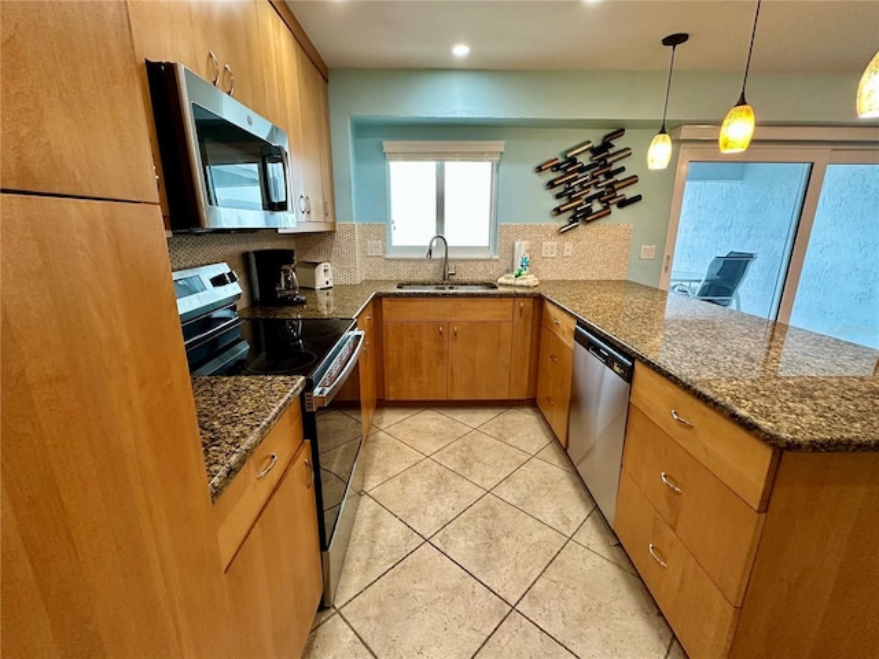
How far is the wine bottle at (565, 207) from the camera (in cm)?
302.5
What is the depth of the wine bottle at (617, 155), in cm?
294.9
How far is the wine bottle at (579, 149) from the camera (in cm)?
294.2
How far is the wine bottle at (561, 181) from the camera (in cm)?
299.2
